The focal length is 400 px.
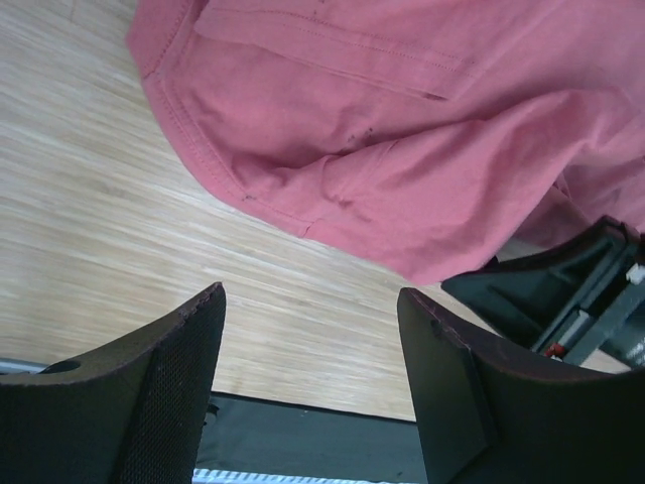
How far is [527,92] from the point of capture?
0.252 m

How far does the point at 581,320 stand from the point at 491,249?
7.0cm

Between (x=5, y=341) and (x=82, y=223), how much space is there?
0.363ft

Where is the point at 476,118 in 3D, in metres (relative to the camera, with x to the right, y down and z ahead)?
(0.098, -0.080, 0.252)

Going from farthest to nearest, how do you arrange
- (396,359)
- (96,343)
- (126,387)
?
(396,359), (96,343), (126,387)

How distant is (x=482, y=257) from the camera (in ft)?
0.936

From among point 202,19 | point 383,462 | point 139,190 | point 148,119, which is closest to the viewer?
point 202,19

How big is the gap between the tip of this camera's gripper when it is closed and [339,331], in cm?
19.8

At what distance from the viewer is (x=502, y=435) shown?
6.8 centimetres

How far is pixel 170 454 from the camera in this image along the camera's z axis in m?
0.091

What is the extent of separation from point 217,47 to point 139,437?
0.626ft

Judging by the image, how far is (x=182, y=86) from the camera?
0.687ft

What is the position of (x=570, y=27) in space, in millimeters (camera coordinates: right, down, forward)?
(151, -132, 239)

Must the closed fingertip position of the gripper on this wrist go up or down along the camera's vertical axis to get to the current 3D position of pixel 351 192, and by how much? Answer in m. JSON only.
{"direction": "up", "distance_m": 0.050}

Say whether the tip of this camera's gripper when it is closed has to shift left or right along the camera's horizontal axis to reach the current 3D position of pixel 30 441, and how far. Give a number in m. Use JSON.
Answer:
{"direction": "left", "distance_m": 0.035}

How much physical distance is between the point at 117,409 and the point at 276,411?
1.097 ft

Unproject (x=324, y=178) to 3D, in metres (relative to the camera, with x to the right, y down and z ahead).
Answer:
(0.000, -0.038, 0.232)

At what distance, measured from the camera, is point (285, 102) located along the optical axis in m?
0.227

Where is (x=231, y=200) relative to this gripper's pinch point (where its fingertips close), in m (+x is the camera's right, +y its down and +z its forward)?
(-0.050, -0.044, 0.081)

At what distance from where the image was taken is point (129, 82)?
0.203m

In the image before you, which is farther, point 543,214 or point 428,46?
point 543,214

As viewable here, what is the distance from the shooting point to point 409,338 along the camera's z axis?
0.132m

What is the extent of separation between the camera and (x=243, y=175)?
0.728ft

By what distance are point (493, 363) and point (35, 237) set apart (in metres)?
0.261

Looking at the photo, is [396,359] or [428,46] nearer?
[428,46]

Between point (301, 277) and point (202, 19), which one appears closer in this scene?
point (202, 19)

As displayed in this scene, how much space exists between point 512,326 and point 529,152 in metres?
0.123
